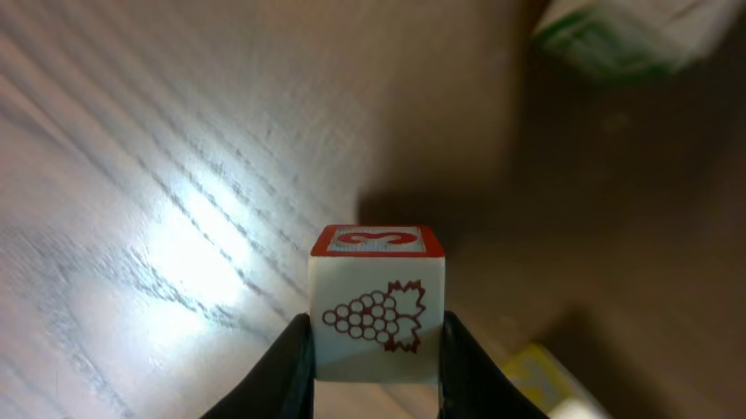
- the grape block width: 0.030 m
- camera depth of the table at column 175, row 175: 0.110 m
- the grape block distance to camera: 0.084 m
